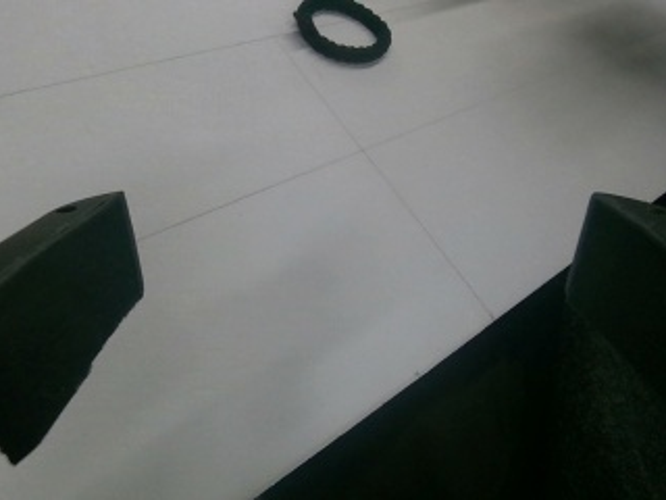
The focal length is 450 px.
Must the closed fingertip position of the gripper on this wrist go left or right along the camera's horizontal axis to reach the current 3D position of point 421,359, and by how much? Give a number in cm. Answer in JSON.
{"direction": "right", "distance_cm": 3.6}

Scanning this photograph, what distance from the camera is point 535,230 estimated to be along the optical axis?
0.808ft

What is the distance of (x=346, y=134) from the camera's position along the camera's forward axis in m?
0.242

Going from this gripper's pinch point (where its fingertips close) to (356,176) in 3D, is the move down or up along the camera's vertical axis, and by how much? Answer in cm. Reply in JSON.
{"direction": "up", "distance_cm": 3.3}

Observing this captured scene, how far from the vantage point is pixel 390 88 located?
269 millimetres

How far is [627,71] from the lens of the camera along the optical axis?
0.353 meters

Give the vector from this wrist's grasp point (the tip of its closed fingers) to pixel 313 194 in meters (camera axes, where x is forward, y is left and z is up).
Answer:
(0.110, 0.011, 0.022)

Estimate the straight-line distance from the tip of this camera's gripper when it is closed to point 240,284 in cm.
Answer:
8.9

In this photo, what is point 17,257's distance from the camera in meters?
0.061

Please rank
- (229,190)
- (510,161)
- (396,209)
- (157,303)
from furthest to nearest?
(510,161) > (396,209) > (229,190) > (157,303)

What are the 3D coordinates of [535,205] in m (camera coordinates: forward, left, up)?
(0.256, -0.114, 0.025)

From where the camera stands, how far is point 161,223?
0.189 metres

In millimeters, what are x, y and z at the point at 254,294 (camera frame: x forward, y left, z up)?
(185, 32, -18)

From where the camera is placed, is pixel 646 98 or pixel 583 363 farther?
pixel 646 98

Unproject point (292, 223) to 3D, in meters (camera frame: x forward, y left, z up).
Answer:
(0.206, 0.019, 0.012)

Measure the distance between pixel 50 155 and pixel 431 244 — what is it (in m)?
0.177

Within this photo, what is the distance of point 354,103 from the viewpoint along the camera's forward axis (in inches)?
10.06

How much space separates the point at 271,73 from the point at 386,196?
95 millimetres

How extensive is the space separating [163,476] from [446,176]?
19.3 cm

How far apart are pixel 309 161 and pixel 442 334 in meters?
0.105

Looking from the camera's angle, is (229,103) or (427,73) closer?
(229,103)

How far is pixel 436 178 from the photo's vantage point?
0.802ft

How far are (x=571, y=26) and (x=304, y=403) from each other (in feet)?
1.199

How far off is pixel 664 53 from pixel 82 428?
0.487 m

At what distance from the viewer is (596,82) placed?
33.4 cm

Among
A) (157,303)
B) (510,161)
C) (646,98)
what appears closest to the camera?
(157,303)

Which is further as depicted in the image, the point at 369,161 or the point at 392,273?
the point at 369,161
